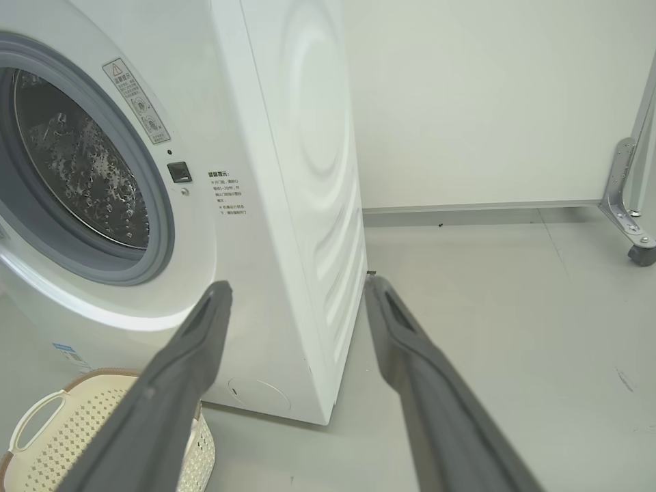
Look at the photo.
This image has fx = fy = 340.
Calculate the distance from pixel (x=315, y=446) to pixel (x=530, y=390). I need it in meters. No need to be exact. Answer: 0.36 m
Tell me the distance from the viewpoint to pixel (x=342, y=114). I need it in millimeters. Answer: 584 mm
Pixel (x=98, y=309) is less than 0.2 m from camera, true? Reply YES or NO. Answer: NO
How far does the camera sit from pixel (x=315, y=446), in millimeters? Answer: 544 mm
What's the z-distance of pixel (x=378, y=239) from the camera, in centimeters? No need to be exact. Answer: 101 cm
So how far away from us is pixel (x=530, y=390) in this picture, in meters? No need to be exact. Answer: 0.58 m
